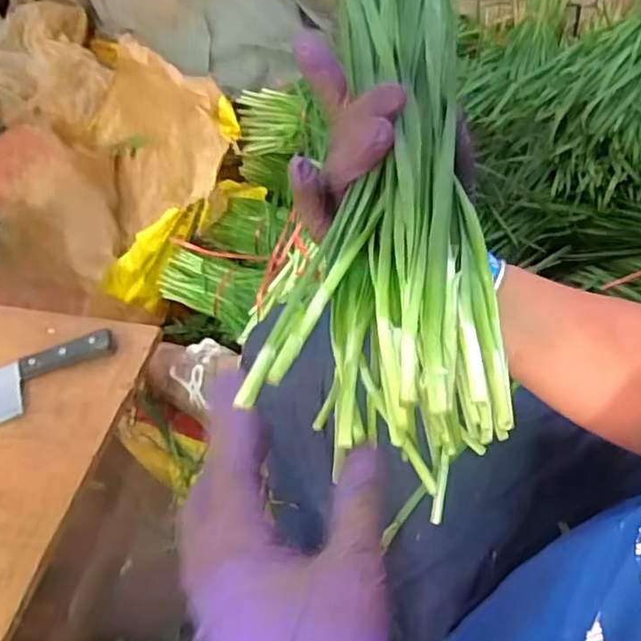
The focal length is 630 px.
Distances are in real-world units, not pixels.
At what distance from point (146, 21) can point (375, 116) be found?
1.625 meters

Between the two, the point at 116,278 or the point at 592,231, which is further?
the point at 116,278

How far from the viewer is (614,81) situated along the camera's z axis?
0.888 metres

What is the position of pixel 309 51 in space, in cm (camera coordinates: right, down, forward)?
(-0.1, -14.3, 35.4)

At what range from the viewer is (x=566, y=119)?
90.0 centimetres

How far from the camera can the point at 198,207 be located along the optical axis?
1.035 metres

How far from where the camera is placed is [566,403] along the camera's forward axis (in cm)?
35.9

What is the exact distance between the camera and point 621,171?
0.844 metres

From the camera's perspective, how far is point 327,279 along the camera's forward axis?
303 mm

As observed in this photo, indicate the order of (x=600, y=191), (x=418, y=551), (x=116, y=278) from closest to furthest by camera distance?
(x=418, y=551) < (x=600, y=191) < (x=116, y=278)

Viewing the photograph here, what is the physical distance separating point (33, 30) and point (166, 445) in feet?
3.875

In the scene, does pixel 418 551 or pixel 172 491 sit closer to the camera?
pixel 418 551

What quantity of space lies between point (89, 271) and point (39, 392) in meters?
0.512

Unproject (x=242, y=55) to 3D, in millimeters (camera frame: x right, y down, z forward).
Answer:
(-128, -502, 1285)

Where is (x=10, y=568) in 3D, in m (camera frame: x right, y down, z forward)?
(-0.279, 0.236, 0.655)

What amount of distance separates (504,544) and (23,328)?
0.646 meters

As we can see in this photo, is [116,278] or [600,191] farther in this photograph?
[116,278]

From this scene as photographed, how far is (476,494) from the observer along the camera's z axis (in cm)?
41.0

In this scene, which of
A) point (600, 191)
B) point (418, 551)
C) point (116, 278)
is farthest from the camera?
point (116, 278)

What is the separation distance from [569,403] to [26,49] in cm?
169.9

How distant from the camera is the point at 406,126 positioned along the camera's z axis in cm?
33.2

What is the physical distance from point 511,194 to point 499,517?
531 millimetres

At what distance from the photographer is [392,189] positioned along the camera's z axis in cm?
31.4
